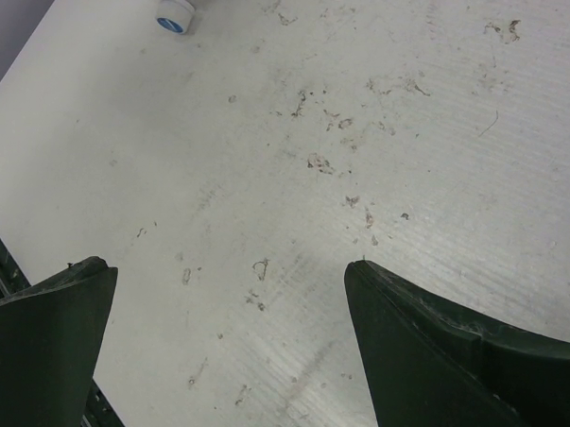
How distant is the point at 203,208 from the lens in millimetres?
304

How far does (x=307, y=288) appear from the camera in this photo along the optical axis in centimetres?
25.5

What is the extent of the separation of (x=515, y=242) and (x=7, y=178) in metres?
0.47

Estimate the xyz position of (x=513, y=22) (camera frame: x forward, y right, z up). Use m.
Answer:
(0.259, 0.135, 0.114)

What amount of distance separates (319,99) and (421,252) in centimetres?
12.8

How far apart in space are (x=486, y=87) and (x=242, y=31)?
197mm

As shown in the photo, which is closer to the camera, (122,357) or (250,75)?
(122,357)

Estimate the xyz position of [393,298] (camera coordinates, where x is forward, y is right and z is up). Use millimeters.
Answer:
(111, 28, -22)

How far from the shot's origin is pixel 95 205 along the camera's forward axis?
13.85 inches

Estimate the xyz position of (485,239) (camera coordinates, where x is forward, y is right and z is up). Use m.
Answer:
(0.228, 0.104, -0.014)

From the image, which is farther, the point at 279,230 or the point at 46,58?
the point at 46,58

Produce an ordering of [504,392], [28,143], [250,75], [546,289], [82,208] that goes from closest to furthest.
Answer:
[504,392]
[546,289]
[250,75]
[82,208]
[28,143]

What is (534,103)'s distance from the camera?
9.45 inches

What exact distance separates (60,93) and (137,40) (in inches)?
4.39

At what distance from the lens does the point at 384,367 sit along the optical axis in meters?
0.12

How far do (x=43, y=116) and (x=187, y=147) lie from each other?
0.728ft

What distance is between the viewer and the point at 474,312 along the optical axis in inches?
3.92

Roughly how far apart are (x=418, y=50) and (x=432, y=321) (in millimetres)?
233

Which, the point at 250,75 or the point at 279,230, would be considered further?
the point at 250,75

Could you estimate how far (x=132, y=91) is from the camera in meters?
0.38

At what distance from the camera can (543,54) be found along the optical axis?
0.25m

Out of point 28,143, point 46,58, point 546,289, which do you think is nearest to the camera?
point 546,289

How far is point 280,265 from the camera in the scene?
0.27 metres
